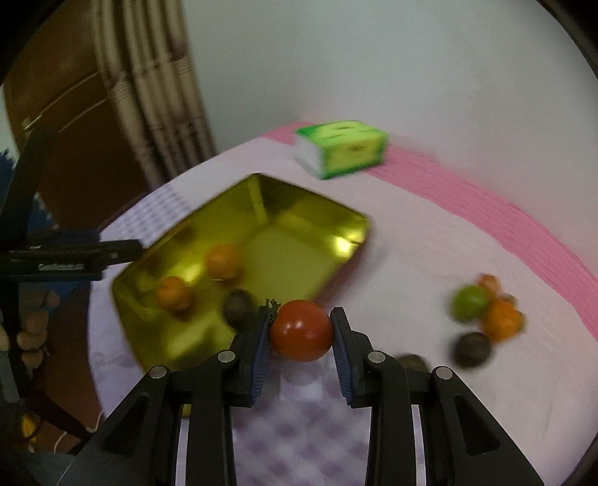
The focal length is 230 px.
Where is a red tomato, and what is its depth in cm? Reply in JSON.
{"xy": [302, 333], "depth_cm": 9.7}
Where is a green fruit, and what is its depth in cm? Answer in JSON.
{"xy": [470, 303], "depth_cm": 15.9}
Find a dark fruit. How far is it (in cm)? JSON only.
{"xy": [472, 350], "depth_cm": 13.5}
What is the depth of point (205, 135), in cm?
98.1
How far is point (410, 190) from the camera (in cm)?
31.4
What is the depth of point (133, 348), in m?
0.142
